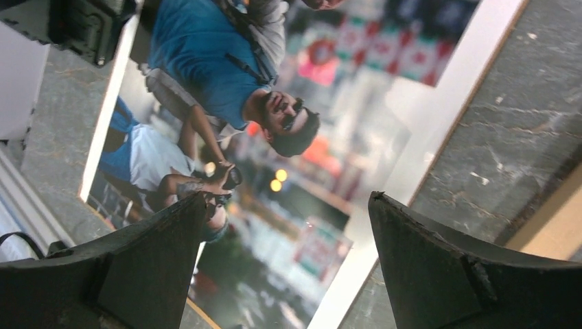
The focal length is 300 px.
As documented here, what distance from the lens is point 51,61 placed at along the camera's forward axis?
351 millimetres

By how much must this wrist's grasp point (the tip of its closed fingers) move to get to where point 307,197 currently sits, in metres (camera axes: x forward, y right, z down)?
(0.053, 0.014, 0.005)

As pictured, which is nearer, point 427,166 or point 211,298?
point 427,166

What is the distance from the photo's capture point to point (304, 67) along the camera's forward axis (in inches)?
7.84

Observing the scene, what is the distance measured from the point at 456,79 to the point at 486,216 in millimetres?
76

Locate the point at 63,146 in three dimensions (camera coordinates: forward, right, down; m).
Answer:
(0.349, -0.268, -0.023)

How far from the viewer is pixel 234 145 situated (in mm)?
229

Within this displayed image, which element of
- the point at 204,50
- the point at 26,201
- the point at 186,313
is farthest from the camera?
the point at 26,201

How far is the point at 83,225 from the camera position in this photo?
0.34 m

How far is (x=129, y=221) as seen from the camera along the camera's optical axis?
295 millimetres

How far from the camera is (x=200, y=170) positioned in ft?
0.81

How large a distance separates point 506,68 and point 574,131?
0.04 meters

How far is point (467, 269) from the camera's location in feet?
0.22

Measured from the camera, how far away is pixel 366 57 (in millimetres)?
180

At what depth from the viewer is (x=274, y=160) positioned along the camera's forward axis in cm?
21.3

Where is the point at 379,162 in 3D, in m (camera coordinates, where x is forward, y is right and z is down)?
(0.180, 0.055, -0.002)

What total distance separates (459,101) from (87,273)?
177 mm

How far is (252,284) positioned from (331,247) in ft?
0.24

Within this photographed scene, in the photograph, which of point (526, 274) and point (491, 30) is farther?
point (491, 30)

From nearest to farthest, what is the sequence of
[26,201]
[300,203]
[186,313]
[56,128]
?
[300,203], [186,313], [56,128], [26,201]

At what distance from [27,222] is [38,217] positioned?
3.3 centimetres

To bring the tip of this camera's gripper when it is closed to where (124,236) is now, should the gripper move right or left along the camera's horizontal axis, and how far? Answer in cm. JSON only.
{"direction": "left", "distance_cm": 4.8}

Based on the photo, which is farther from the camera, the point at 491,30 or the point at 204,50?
the point at 204,50

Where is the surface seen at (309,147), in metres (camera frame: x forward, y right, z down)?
(0.200, 0.013, -0.012)

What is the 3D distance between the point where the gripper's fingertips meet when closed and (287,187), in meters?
0.06

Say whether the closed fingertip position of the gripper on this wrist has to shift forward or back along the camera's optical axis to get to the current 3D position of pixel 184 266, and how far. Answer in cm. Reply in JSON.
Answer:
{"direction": "back", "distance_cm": 3.0}

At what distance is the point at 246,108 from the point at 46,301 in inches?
7.17
